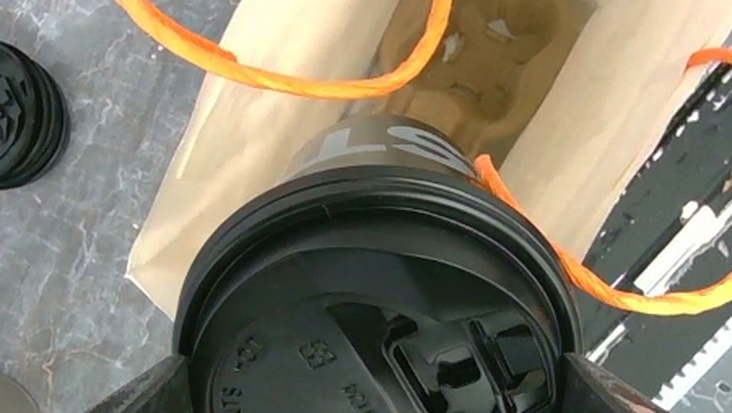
the spot at column 218, row 25 → the spot at column 70, row 352 length (mm): 253
farther of the spot at column 218, row 25 and the spot at column 204, row 361: spot at column 218, row 25
distance from the spot at column 695, row 345 to the spot at column 204, row 361 (mm): 419
